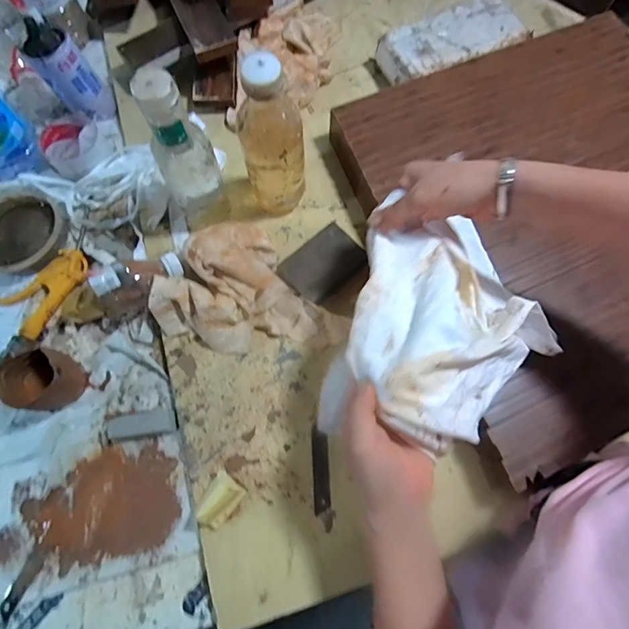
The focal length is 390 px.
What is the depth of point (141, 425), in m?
0.443
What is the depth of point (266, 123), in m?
0.424
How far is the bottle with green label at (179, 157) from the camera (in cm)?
45.1
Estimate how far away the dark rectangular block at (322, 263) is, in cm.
50.6
